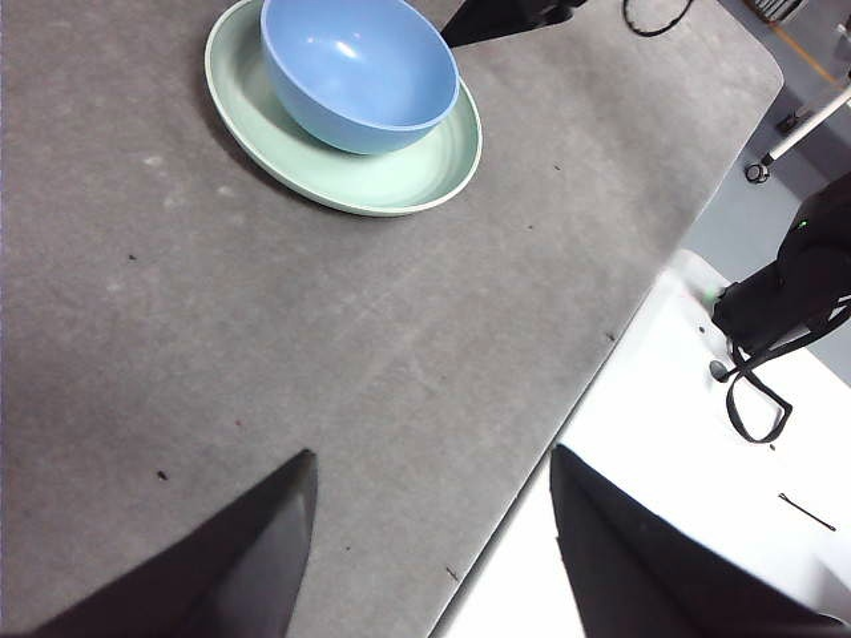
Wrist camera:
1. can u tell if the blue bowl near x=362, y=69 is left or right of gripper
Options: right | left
left
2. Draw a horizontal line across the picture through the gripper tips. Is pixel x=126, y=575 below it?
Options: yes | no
yes
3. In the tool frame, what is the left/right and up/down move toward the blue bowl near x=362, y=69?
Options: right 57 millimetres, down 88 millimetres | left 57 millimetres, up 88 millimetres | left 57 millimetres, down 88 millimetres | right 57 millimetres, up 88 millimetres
left 57 millimetres, up 88 millimetres
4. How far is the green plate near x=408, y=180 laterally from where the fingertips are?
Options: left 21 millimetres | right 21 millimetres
left 21 millimetres
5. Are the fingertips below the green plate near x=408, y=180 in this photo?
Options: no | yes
yes
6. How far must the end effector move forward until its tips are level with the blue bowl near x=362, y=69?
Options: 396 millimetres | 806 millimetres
396 millimetres
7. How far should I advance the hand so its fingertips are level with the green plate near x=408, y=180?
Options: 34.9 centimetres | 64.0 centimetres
34.9 centimetres
